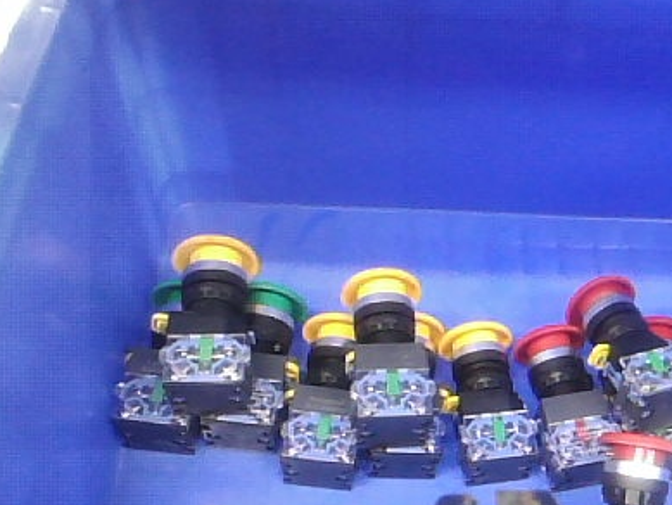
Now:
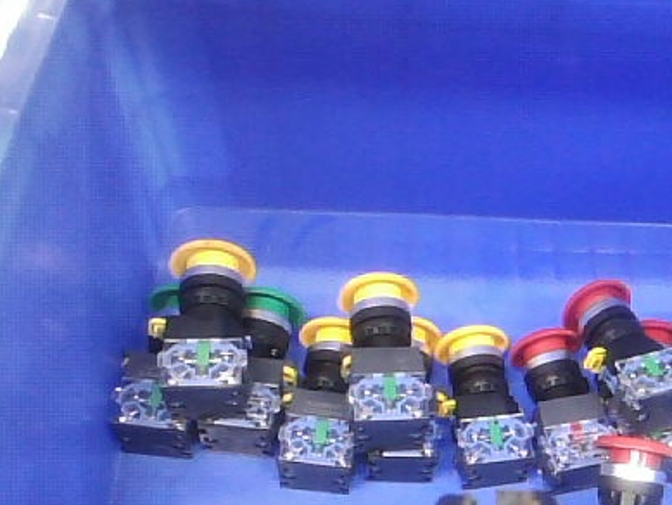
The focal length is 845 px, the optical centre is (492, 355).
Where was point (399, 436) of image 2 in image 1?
[403, 432]
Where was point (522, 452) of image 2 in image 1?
[526, 448]
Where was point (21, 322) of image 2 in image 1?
[23, 318]
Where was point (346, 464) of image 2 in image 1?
[349, 460]
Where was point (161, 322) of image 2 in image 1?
[164, 318]
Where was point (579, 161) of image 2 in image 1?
[583, 157]
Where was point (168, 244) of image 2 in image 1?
[171, 239]
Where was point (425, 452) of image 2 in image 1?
[429, 448]
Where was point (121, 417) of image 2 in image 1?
[124, 413]
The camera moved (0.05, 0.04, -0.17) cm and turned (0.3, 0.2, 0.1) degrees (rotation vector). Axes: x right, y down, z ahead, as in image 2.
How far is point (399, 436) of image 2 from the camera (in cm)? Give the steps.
Match in image 1: (403, 432)
Lens distortion: small
With the camera's turn undone = (403, 432) rotated by (-0.3, -0.2, -0.1) degrees = (400, 437)
Parallax in x = 400 - 399 = 1 px, too small to triangulate
Estimated depth: about 37.9 cm
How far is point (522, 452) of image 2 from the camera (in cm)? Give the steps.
Match in image 1: (526, 448)
Lens distortion: small
With the camera's turn undone = (526, 448) rotated by (-0.3, -0.2, -0.1) degrees = (523, 452)
Parallax in x = 523 - 522 = 1 px, too small to triangulate
Estimated depth: about 39.7 cm
